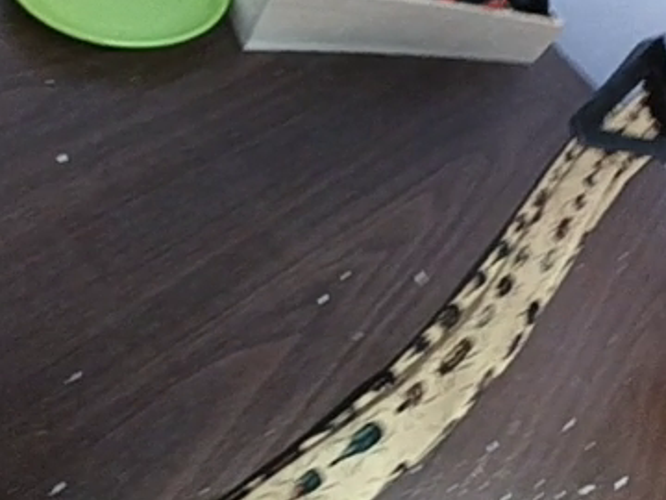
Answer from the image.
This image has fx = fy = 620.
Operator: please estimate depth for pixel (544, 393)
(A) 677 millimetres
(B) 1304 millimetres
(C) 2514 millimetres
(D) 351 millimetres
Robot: D
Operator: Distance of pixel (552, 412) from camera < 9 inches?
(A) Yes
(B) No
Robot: B
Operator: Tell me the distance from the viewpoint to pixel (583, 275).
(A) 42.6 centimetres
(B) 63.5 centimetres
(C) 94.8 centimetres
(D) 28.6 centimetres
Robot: A
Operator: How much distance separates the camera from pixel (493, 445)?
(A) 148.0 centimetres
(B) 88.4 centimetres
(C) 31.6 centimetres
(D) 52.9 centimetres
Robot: C
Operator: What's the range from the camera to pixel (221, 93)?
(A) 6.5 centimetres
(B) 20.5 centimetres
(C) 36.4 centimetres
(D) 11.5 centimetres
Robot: C
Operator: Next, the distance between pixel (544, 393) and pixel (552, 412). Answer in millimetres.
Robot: 12 millimetres
